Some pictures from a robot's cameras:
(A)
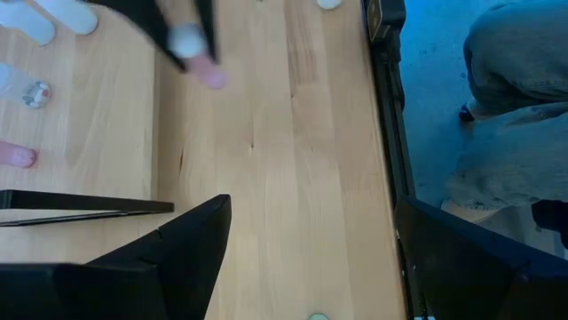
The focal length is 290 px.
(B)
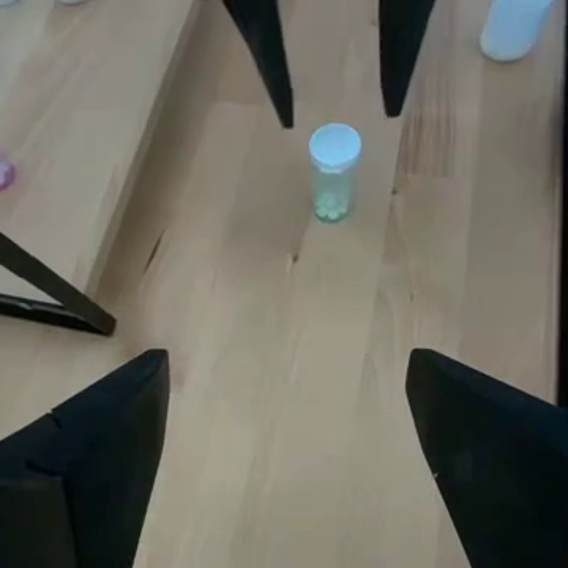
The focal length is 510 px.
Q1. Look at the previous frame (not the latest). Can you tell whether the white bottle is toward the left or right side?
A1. left

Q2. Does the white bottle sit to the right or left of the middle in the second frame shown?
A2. right

